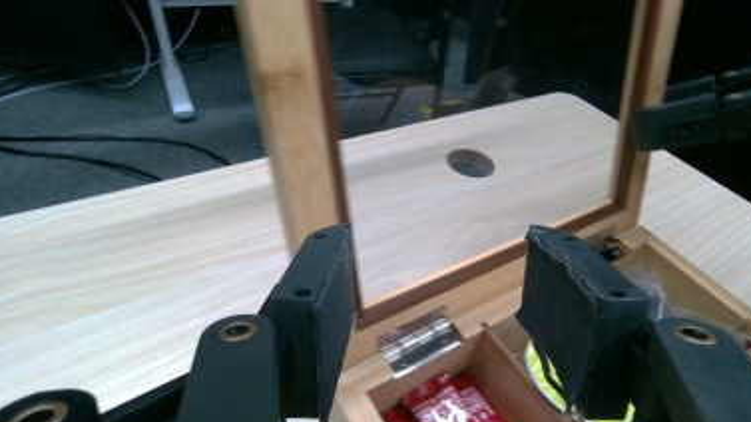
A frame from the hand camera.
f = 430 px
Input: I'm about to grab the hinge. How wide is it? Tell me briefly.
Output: About 1.9 centimetres across.
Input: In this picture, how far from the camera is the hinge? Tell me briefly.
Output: Roughly 20.2 centimetres.
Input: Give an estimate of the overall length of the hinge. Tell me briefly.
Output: About 3.8 centimetres.
